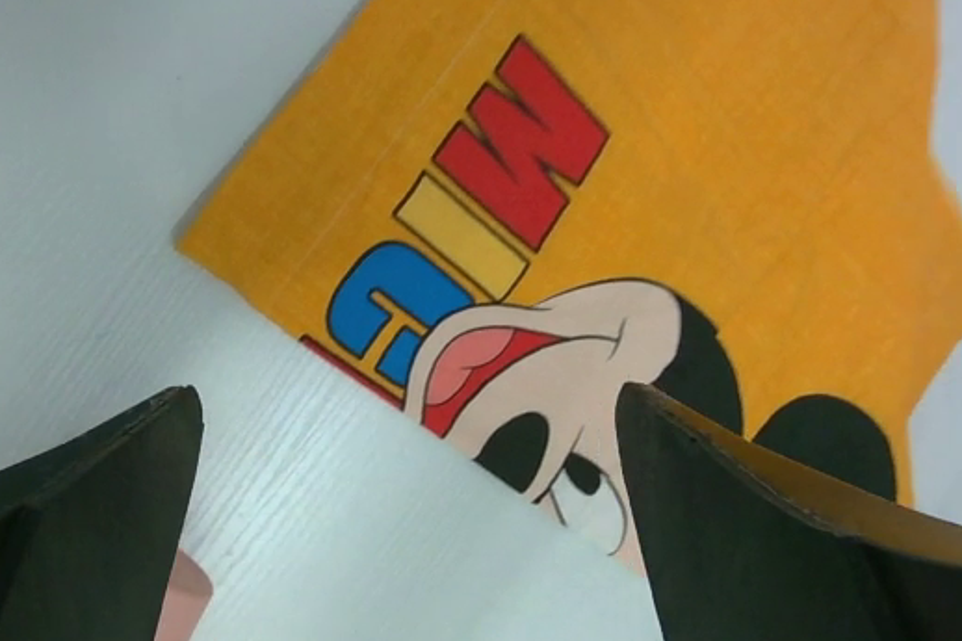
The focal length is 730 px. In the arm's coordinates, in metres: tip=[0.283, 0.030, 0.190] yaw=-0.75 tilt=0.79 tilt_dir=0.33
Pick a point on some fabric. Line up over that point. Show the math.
Fabric: pixel (611, 143)
Going straight down, the gripper lands at: (229, 282)
Offset right in the picture ≈ 0.200 m
Offset up in the picture ≈ 0.059 m
Picture right, in the arm's axes = (cos(yaw), sin(yaw)) = (cos(-0.75), sin(-0.75)) = (0.732, -0.682)
Picture up, in the arm's axes = (-sin(yaw), cos(yaw)) = (0.682, 0.732)
Move = offset right × picture right + offset up × picture up = 0.200 × (0.732, -0.682) + 0.059 × (0.682, 0.732) = (0.187, -0.093) m
New position = tip + move = (0.283, 0.030) + (0.187, -0.093) = (0.470, -0.063) m
Length of the move = √(0.187² + (-0.093)²) = 0.209 m
Lined up before the move (within 0.02 m)? 0.209 ≥ 0.02, so no
